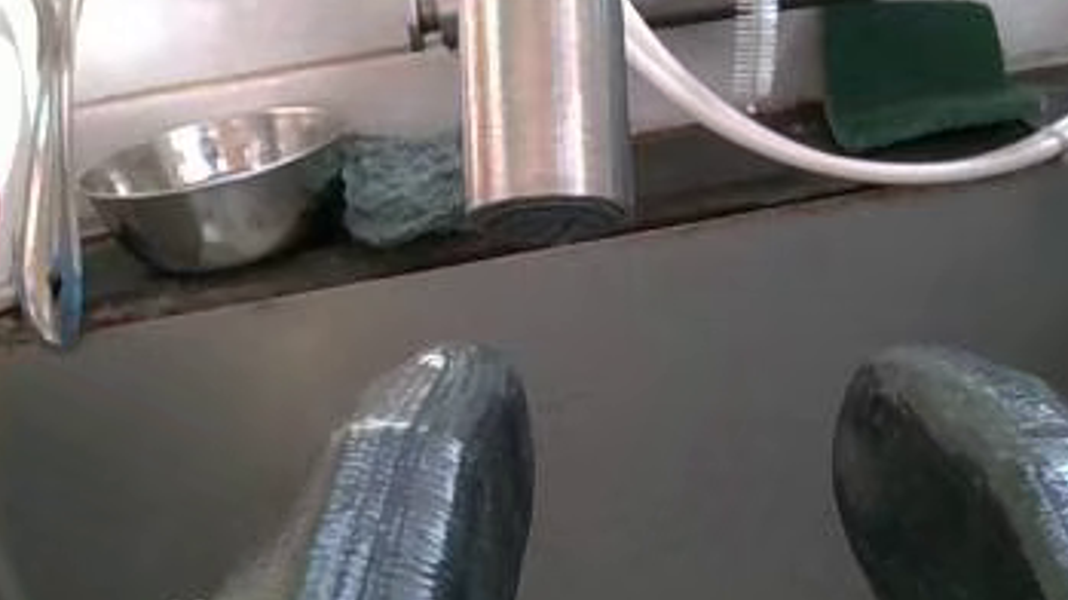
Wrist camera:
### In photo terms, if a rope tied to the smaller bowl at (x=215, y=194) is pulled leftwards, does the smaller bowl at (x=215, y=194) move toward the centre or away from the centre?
away from the centre

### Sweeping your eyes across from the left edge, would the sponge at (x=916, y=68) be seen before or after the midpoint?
after

